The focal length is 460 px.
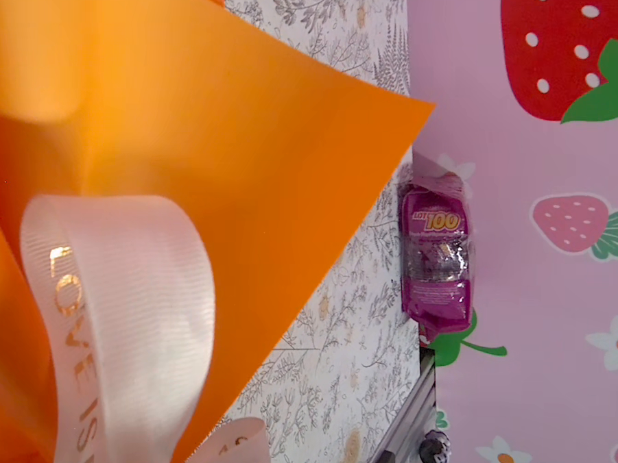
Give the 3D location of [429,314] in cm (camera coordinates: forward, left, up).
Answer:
(63.4, -13.2, -9.4)

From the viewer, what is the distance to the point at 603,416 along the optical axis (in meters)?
0.711

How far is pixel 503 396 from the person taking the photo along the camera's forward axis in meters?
0.754

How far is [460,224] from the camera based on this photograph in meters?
0.595

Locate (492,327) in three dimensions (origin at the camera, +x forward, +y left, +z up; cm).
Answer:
(73.8, -22.8, -12.1)

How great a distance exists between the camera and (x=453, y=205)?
59.7 centimetres

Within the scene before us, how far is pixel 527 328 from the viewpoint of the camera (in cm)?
72.1

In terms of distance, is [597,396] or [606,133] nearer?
[606,133]

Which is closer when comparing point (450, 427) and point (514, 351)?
point (514, 351)

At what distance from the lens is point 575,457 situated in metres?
0.736

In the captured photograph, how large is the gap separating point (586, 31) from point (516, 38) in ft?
0.196

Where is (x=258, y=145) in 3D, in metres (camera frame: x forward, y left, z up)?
(0.135, 0.015, 0.023)

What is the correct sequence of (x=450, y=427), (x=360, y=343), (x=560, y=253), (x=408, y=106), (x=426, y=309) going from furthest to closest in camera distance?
(x=450, y=427)
(x=560, y=253)
(x=426, y=309)
(x=360, y=343)
(x=408, y=106)

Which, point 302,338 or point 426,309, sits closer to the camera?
point 302,338

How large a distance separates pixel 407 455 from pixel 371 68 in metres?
0.452

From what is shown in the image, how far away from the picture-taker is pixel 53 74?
9.0cm

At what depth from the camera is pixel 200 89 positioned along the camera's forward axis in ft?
0.423

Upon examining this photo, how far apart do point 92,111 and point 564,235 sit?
66.4 centimetres

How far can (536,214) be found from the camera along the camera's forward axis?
68.5cm

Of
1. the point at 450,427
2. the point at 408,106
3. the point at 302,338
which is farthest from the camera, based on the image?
the point at 450,427

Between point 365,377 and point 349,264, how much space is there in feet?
0.415

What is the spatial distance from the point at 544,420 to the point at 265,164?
720 mm

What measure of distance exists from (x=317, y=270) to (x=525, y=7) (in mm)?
609
